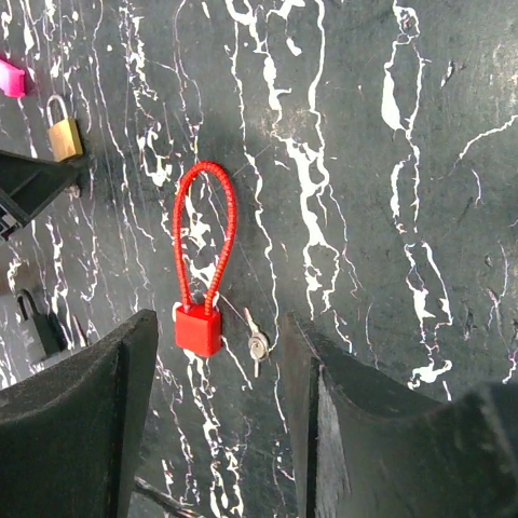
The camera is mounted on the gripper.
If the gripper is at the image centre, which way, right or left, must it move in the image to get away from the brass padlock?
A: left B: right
B: right

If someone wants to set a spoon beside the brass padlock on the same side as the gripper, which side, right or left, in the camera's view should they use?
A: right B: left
A: right

